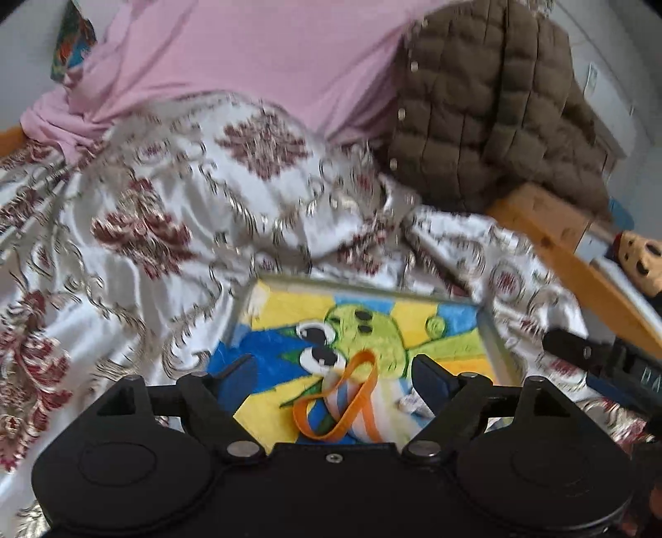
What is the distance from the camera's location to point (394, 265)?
0.573 metres

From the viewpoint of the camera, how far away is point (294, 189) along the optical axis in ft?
1.637

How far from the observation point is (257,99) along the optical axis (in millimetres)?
597

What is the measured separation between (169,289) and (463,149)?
0.677 metres

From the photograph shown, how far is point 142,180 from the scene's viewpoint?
1.278ft

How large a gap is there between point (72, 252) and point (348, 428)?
430 millimetres

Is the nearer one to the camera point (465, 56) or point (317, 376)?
point (317, 376)

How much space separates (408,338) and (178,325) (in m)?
0.309

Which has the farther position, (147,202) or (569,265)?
(569,265)

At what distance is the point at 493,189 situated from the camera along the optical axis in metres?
0.625

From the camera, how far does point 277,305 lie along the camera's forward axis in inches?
16.78

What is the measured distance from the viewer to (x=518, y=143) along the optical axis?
1.681ft

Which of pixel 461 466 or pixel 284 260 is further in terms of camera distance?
pixel 284 260

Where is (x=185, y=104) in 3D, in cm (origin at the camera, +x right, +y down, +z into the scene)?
(-31.9, -37.8, 51.8)

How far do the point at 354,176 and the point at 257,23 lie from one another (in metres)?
0.578

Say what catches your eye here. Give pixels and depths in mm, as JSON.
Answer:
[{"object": "striped pouch", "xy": [355, 407], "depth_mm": 281}]

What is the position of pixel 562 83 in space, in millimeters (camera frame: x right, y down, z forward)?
(508, -446, 433)

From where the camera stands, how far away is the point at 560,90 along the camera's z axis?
43.9 cm
